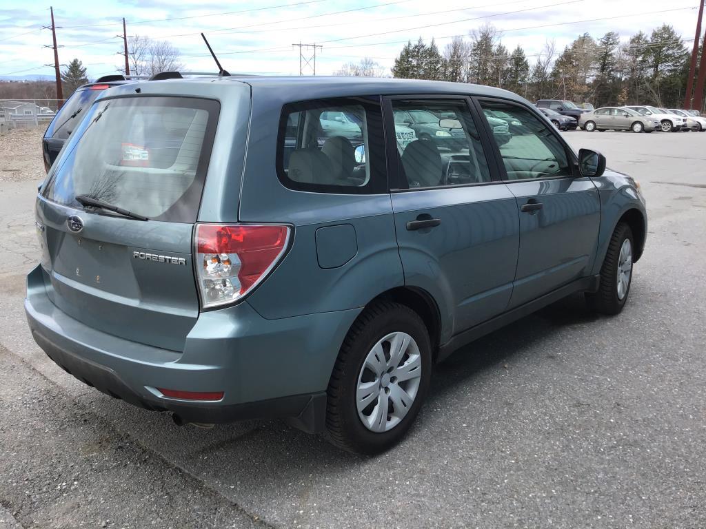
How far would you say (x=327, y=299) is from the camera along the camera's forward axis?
8.50 feet

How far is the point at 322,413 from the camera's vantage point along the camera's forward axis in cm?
269

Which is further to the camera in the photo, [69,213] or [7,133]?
[7,133]

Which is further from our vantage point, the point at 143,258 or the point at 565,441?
the point at 565,441

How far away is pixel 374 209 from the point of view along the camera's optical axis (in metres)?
2.84

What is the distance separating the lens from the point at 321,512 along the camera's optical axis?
8.46 ft

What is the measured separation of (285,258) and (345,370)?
1.97 ft

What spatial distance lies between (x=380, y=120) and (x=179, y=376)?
60.1 inches

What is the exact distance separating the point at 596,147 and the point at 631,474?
69.5 feet

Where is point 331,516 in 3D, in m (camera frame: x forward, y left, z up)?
(2.55, 0.09, -1.03)

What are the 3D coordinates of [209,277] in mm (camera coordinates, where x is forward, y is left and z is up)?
(2367, 543, -48)

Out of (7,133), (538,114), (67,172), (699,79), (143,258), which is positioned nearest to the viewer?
(143,258)

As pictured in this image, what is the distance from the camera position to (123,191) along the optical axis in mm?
2658

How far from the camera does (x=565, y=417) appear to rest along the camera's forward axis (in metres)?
3.35

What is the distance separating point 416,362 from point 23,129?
2795 centimetres

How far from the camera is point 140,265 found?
8.27ft

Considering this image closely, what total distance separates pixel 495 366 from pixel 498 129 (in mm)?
1511

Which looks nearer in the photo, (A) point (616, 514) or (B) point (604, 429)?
(A) point (616, 514)

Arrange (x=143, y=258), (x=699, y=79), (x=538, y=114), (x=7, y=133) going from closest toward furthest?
(x=143, y=258)
(x=538, y=114)
(x=7, y=133)
(x=699, y=79)

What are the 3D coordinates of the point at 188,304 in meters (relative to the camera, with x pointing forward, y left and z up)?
(2.44, 0.64, -0.16)

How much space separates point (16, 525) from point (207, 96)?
6.19ft

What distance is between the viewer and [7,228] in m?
8.08

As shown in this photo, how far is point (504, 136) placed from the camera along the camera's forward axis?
12.6 feet
